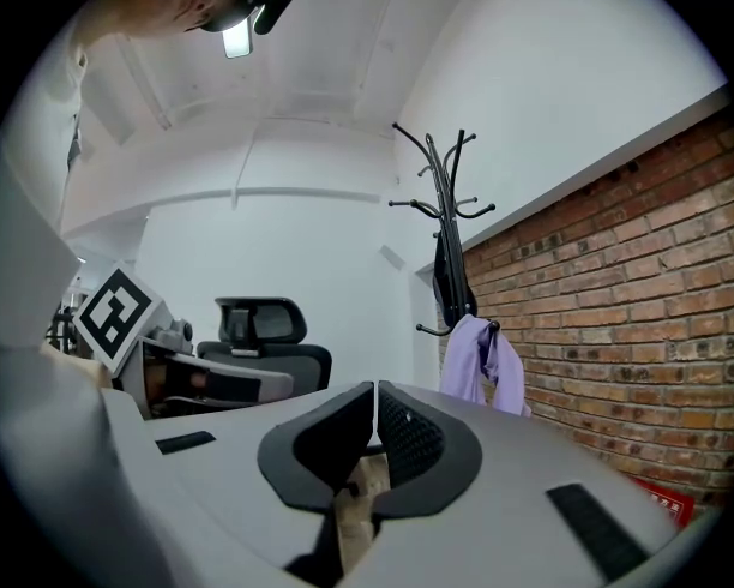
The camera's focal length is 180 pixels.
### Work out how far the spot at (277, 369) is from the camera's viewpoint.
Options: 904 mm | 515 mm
515 mm

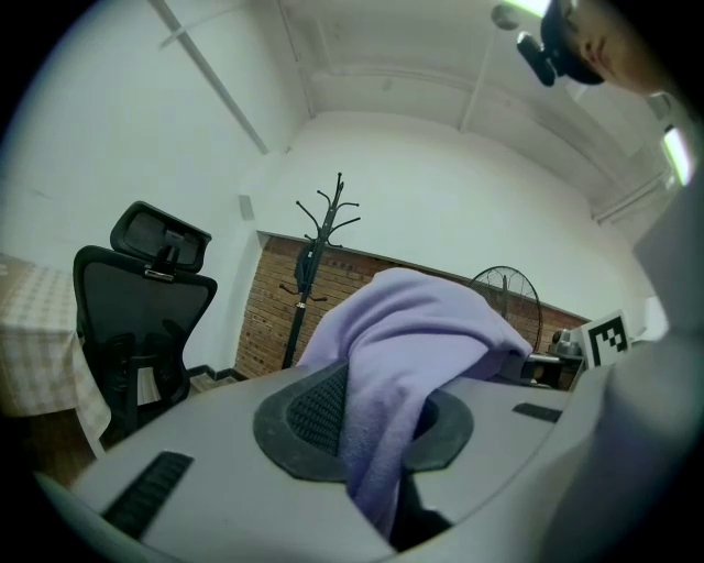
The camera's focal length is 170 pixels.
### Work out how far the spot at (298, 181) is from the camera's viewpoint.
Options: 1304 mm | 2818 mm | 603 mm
1304 mm

